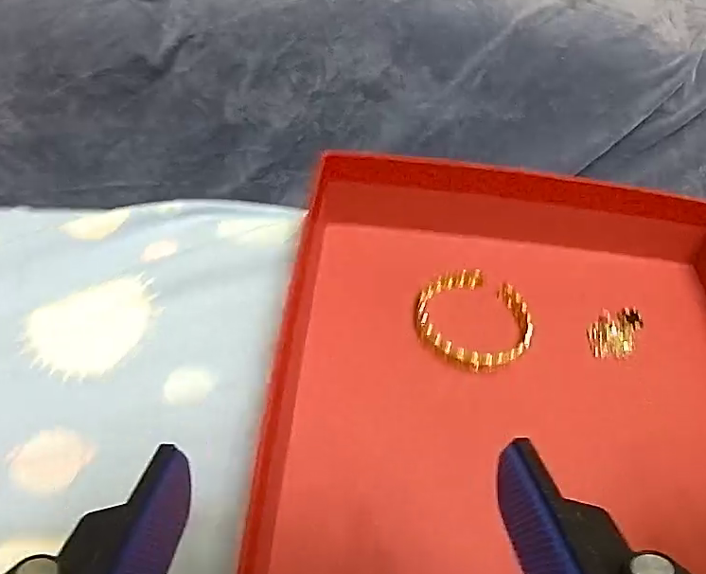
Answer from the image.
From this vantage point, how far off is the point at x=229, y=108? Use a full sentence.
In camera coordinates, the point at x=229, y=108 has a depth of 70.4 centimeters.
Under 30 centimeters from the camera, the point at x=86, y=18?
no
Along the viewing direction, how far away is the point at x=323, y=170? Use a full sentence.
By my estimate, the point at x=323, y=170 is 29.2 centimeters from the camera.
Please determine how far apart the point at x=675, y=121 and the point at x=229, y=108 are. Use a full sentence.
The estimated distance from the point at x=229, y=108 to the point at x=675, y=121 is 58.5 centimeters.
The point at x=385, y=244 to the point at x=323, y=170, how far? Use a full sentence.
The vector from the point at x=385, y=244 to the point at x=323, y=170 has a length of 5.7 centimeters.
